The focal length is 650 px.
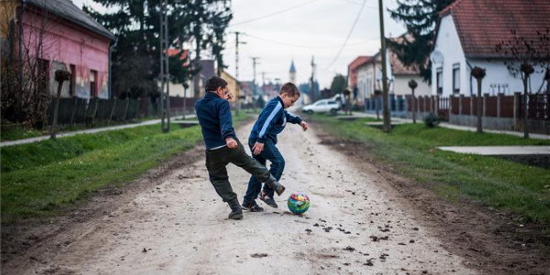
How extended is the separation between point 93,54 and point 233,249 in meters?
30.3

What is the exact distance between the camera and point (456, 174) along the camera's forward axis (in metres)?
12.5

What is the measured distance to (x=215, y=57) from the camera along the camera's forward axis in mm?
58562

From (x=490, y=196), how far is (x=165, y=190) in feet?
16.4

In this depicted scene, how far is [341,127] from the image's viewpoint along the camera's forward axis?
35031mm

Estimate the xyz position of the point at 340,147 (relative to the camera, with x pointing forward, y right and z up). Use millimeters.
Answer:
(20391, 2042, -308)

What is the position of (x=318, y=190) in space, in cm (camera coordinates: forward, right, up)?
(1043, 69, -85)

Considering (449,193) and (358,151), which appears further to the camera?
(358,151)

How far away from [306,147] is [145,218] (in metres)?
12.3

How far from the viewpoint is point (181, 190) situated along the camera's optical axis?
34.2 ft

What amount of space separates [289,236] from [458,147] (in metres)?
13.2

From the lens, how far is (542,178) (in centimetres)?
1165

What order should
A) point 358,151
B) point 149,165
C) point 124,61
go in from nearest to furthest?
point 149,165 < point 358,151 < point 124,61

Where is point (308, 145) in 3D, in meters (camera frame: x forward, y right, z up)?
(20.77, 1.07, -0.27)

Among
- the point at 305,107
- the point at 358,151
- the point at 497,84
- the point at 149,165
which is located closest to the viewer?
the point at 149,165

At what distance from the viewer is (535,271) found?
558cm

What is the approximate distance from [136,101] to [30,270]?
3180cm

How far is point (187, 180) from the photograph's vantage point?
11.8 meters

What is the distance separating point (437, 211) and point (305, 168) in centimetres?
541

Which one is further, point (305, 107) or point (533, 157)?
point (305, 107)

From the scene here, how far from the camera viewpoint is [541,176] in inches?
472

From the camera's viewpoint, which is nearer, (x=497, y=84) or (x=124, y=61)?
(x=497, y=84)

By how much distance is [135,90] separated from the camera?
1772 inches
